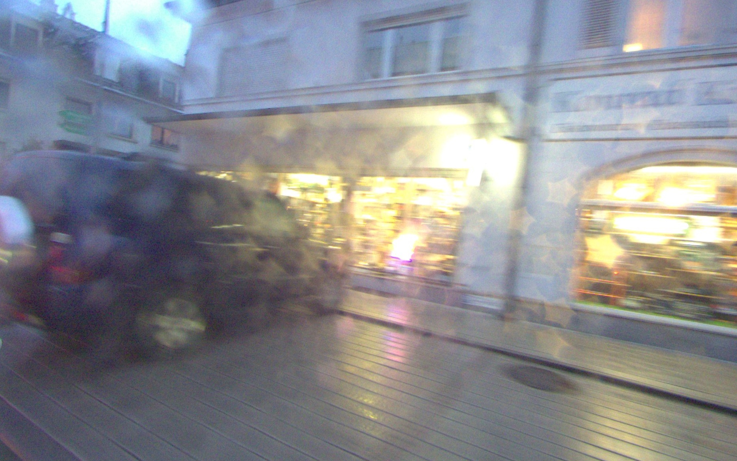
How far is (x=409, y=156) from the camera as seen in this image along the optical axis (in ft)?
27.8

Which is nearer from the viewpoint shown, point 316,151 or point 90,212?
point 90,212

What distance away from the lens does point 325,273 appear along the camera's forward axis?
19.5 ft

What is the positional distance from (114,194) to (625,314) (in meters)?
7.54

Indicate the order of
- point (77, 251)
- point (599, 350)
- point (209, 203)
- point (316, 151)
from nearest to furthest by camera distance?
point (77, 251) → point (209, 203) → point (599, 350) → point (316, 151)

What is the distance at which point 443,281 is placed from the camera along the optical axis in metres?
8.00

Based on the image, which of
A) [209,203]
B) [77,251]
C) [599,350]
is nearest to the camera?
[77,251]

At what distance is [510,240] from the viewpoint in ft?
24.2

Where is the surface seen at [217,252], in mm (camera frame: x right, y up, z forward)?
(-1575, -221, 4070)

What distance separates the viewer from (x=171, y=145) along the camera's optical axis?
23.4 m

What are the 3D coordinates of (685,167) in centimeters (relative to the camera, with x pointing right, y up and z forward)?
(517, 99, 639)

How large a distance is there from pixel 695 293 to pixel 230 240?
7.50m

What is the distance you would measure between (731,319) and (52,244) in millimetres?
8956

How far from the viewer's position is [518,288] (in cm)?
726

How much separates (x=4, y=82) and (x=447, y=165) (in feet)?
66.4

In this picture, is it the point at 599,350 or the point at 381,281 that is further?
the point at 381,281

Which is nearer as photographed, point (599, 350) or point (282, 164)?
point (599, 350)

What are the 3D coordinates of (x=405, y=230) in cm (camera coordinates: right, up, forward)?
(85, 0, 900)

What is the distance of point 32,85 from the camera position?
17.7m

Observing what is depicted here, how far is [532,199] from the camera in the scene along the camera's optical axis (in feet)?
23.7

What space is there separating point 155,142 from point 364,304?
20604mm

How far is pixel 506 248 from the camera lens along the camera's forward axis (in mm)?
7411

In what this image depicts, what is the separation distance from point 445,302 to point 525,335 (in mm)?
1760
